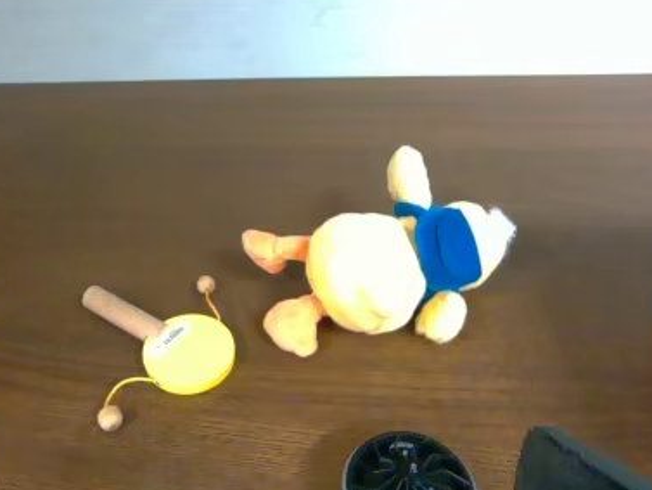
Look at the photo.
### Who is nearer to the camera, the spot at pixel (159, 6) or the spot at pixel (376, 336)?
The spot at pixel (376, 336).

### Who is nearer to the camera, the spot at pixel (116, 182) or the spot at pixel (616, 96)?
The spot at pixel (116, 182).

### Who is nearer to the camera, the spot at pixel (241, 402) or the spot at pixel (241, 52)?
The spot at pixel (241, 402).

